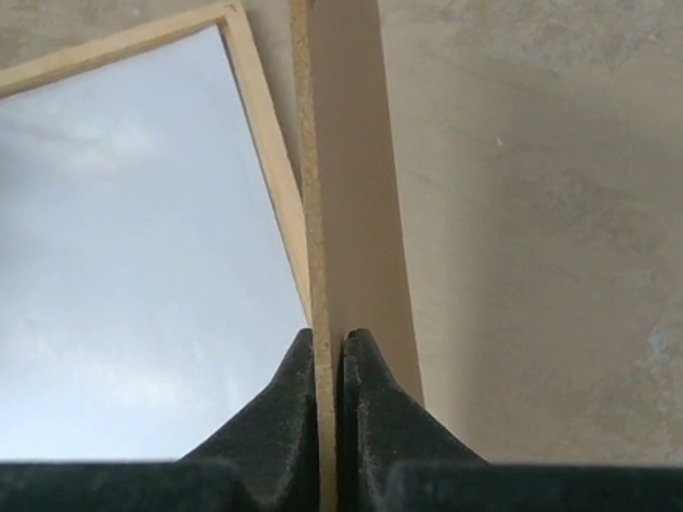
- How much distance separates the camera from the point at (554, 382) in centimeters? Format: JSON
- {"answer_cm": 43.7}
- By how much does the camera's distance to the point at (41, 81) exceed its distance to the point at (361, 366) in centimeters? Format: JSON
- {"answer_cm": 40.2}
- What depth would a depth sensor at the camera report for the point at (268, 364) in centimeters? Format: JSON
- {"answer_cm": 45.2}
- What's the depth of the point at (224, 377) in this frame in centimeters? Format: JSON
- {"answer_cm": 45.2}
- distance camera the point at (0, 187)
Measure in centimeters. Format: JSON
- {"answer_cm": 49.7}
